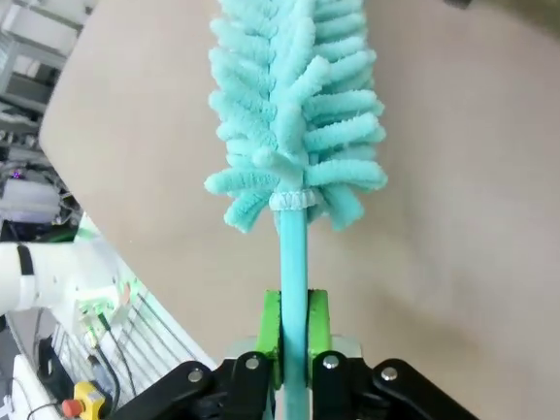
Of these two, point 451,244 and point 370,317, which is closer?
point 451,244

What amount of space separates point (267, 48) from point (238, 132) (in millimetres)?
34

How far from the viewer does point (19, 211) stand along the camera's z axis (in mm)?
1711

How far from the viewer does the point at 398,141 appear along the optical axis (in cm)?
26.0

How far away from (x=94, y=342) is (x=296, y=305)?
22.41 inches

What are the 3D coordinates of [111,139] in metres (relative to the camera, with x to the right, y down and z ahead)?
(-0.228, -0.098, 0.432)

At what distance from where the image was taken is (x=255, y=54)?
0.396ft

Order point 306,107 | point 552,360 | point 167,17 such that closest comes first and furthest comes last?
point 306,107
point 552,360
point 167,17

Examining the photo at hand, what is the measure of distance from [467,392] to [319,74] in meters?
0.248

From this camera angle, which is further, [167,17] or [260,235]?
[167,17]

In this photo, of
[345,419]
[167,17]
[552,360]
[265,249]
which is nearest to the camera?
[345,419]

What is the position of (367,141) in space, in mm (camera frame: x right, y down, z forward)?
(31, -25, 120)

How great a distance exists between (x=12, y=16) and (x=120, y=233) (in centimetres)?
316.5

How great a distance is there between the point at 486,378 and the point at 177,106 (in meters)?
0.402

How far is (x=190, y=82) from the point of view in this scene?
370mm

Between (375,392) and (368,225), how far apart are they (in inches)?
7.44

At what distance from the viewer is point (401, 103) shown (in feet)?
0.856

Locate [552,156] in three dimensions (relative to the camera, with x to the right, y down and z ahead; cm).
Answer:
(20.2, -4.2, 20.2)

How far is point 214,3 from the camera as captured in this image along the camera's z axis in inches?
14.51

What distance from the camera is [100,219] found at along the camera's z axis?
42.5 cm

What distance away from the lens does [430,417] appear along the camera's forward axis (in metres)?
0.073

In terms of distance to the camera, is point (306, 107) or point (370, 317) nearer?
point (306, 107)

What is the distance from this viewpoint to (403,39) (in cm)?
26.2
